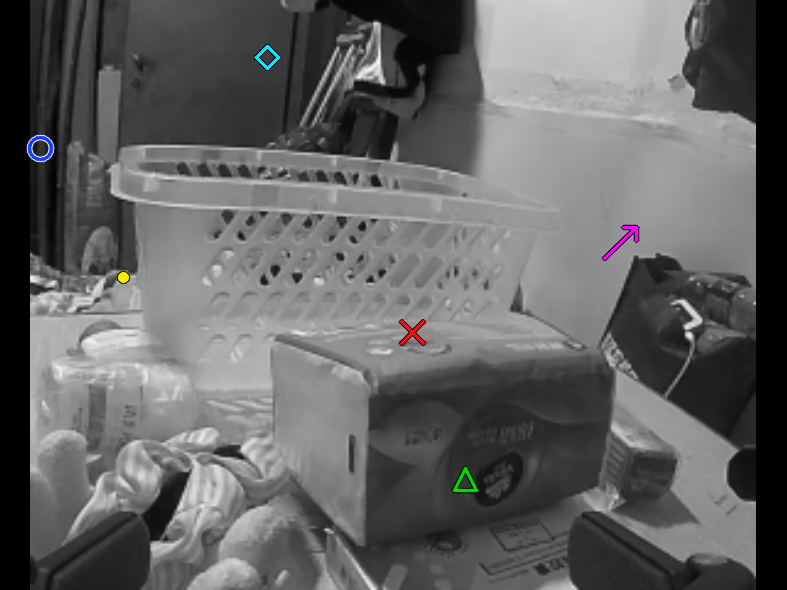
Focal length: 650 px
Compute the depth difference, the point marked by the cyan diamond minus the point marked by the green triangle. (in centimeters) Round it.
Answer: Something like 247 centimetres.
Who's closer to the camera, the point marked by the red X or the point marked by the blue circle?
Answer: The point marked by the red X is closer.
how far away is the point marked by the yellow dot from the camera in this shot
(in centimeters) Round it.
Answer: It's 134 centimetres away.
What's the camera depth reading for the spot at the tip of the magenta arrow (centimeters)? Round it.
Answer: It's 104 centimetres away.
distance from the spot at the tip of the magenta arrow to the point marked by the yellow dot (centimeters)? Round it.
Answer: roughly 105 centimetres
